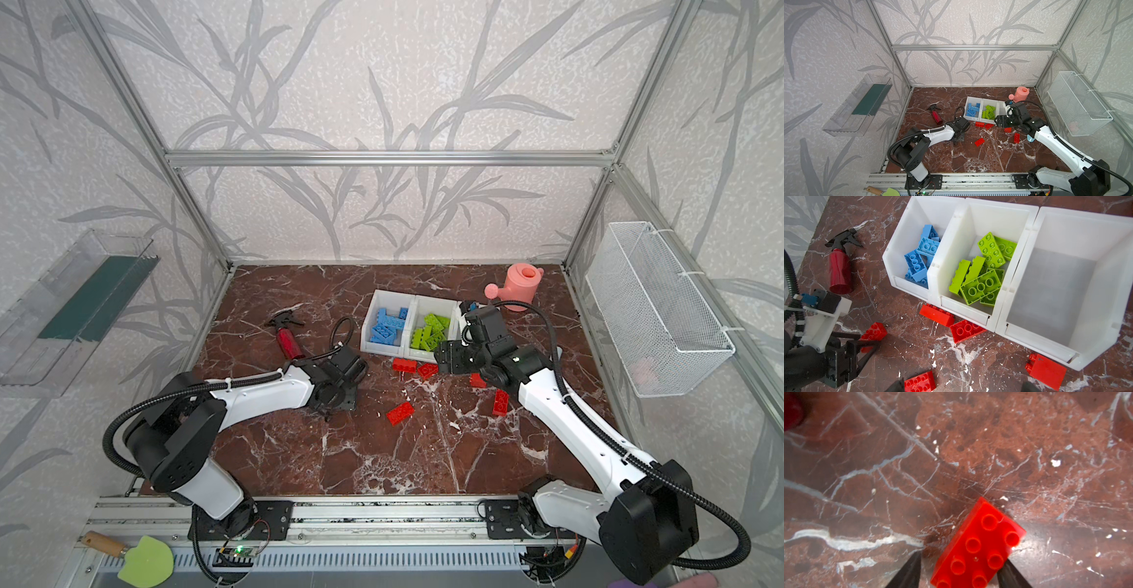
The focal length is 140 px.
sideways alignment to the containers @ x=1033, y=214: right by 0.108 m
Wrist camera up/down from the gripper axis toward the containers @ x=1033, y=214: up
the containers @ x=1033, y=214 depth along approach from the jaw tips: 0.172 m
